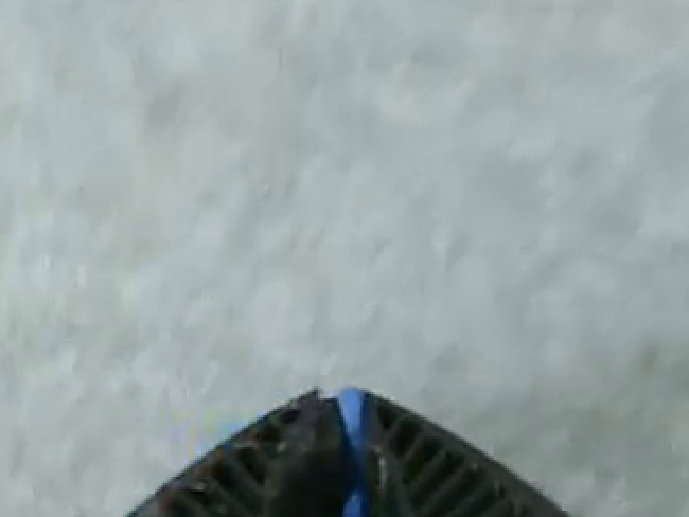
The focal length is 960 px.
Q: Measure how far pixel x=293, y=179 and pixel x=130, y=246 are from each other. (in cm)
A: About 5.0 cm.
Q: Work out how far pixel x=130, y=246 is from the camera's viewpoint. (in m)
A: About 0.279 m.
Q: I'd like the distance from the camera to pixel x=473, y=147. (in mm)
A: About 266 mm.
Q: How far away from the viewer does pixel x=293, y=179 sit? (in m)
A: About 0.275 m.
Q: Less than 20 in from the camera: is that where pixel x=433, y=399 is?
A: Yep.
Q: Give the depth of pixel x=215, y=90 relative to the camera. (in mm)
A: About 291 mm.
